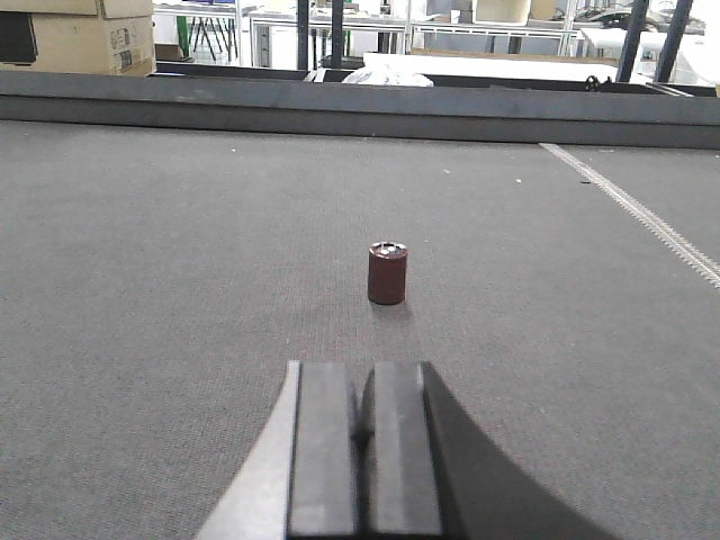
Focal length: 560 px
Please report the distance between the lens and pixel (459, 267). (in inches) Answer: ~19.5 in
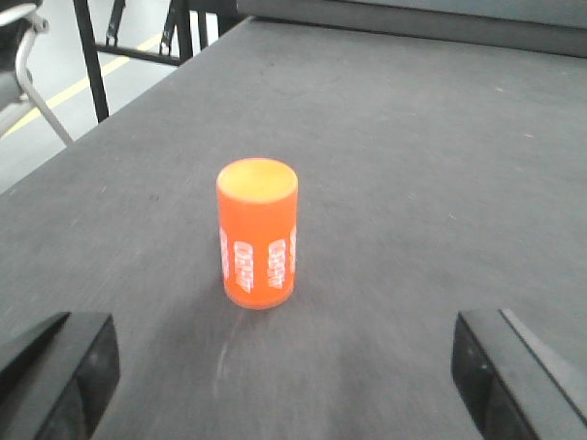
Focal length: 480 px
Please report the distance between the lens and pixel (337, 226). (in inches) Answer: ~13.7 in
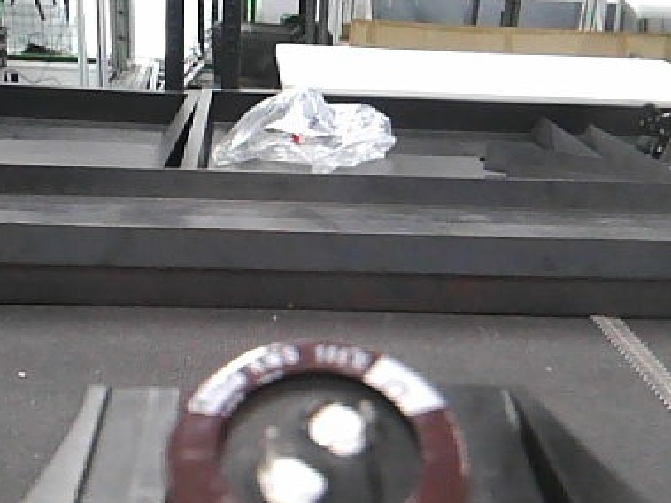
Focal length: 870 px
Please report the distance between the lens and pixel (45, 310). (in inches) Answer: ~29.4 in
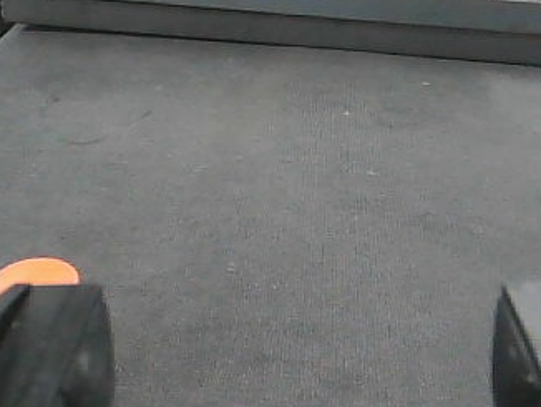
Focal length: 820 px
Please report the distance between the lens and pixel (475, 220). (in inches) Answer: ~25.5 in
